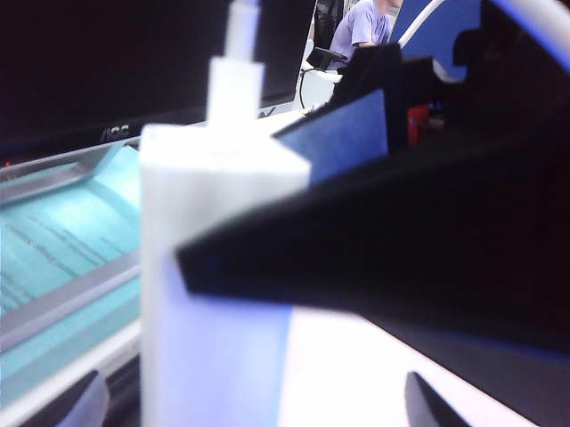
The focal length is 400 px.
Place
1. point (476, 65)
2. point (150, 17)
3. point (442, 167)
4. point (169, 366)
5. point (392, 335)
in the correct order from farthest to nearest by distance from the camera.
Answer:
point (392, 335) → point (150, 17) → point (476, 65) → point (169, 366) → point (442, 167)

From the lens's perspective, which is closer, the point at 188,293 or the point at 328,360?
the point at 188,293

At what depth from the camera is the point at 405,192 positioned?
6.3 cm

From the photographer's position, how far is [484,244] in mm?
66

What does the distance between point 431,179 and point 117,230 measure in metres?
0.321

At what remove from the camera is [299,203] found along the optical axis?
0.221 ft

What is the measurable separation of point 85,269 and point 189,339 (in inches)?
9.94

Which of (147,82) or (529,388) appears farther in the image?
(529,388)

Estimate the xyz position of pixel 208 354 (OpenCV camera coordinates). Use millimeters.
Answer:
(-17, 29, 84)

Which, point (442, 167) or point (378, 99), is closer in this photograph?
point (442, 167)

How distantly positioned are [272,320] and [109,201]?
322mm

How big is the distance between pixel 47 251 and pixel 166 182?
282mm

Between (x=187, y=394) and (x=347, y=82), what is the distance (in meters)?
0.102

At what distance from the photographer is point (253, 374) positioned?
9.0 centimetres

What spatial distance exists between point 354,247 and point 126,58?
255 mm

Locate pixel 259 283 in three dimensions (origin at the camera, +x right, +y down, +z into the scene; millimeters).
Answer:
(-6, 12, 72)

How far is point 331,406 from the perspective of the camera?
359mm

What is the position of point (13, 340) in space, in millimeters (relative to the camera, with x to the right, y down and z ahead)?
(-159, 72, 230)

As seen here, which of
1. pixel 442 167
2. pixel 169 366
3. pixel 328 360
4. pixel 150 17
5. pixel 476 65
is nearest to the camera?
pixel 442 167

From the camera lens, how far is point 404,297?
7.1 cm

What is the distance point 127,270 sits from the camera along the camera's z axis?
29.5cm

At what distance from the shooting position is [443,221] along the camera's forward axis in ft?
0.213

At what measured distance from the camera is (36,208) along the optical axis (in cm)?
33.4
